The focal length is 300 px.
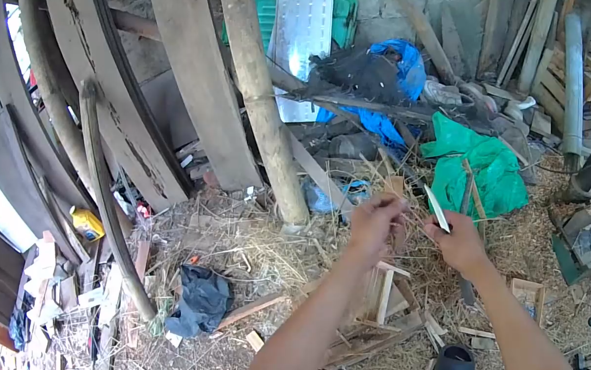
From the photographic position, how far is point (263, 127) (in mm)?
792

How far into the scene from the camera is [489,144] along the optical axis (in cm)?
79.4

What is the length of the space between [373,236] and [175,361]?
2.634ft

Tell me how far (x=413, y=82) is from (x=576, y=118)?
672 mm

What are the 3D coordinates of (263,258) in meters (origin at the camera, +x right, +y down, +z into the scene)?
(-0.105, 0.221, 0.918)

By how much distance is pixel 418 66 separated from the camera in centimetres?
107.5

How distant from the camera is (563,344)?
51.7 cm

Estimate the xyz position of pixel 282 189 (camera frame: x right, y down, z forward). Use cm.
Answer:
(-3.8, 1.2, 87.5)

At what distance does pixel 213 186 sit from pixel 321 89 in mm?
564

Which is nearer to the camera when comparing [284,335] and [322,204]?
[284,335]

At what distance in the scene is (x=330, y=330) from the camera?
12.69 inches

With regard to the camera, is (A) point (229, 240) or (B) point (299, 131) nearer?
(A) point (229, 240)

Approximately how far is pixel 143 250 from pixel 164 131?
17.55 inches

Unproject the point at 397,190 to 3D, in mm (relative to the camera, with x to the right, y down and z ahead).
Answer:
(298, 14, 857)

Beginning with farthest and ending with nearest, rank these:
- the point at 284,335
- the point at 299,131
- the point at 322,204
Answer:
the point at 299,131, the point at 322,204, the point at 284,335

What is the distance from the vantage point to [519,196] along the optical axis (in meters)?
0.73

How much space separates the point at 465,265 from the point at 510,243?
0.57 metres

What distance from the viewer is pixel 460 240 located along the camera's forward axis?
1.172 feet

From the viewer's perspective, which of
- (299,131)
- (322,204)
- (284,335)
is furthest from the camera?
(299,131)

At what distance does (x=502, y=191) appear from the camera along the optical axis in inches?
29.29

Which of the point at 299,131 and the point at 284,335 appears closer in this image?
the point at 284,335

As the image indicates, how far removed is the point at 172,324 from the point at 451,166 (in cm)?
99.5

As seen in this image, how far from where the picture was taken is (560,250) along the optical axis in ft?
2.05
